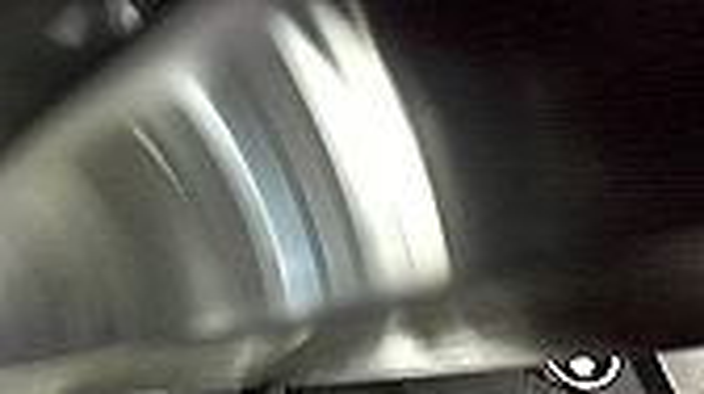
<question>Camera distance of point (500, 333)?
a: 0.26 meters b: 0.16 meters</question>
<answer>b</answer>
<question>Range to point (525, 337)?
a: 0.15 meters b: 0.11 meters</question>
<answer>a</answer>
